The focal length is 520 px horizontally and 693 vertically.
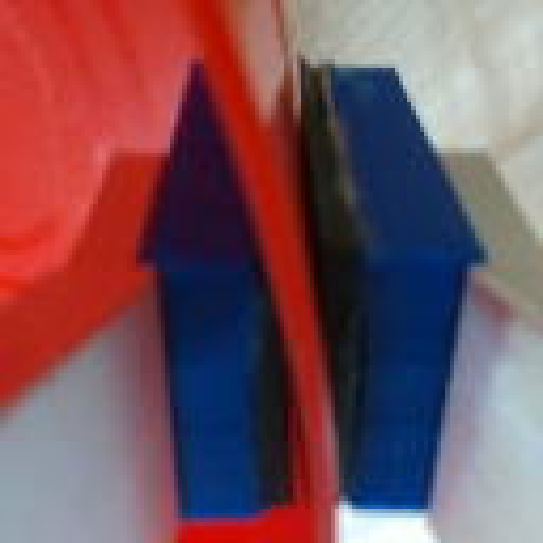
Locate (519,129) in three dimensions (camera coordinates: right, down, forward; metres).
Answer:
(0.051, -0.022, 0.110)

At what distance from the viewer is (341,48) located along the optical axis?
101 mm

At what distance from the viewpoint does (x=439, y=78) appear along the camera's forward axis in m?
0.105

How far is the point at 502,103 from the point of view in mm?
107

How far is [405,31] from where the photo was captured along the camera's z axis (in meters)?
0.101

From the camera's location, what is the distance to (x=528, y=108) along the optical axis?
0.353ft

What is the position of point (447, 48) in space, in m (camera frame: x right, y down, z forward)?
(0.034, -0.032, 0.102)

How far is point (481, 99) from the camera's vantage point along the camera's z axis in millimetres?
107

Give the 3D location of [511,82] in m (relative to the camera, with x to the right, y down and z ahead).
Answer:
(0.048, -0.028, 0.106)

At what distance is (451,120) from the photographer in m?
0.108

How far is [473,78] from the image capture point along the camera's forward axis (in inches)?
4.13

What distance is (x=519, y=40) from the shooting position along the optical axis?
10.2 cm
